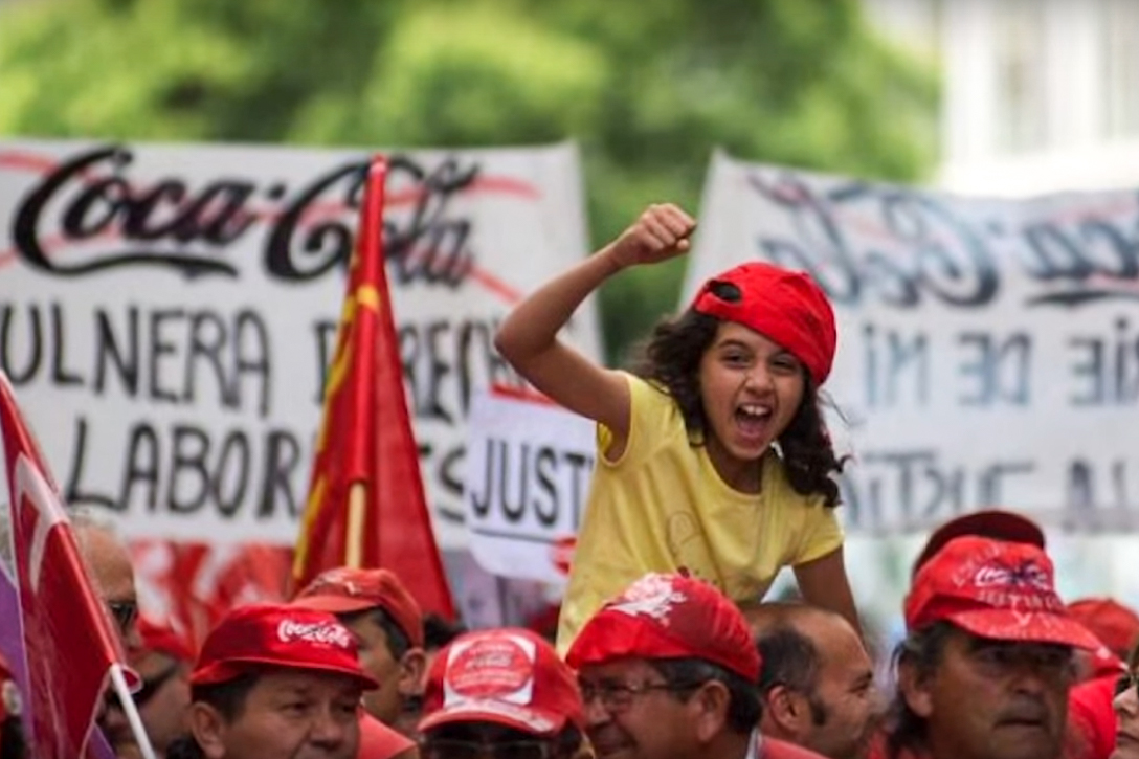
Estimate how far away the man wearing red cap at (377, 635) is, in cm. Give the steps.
Opposite edges: (311, 580), (413, 731)
Real size: about 36.9 cm
Size in pixels = sqrt((413 - 311)^2 + (731 - 580)^2) = 182 px
Focal length: about 6920 px
Distance = focal length * real size / size in pixels = 6920 * 36.9 / 182 = 1403.0 cm
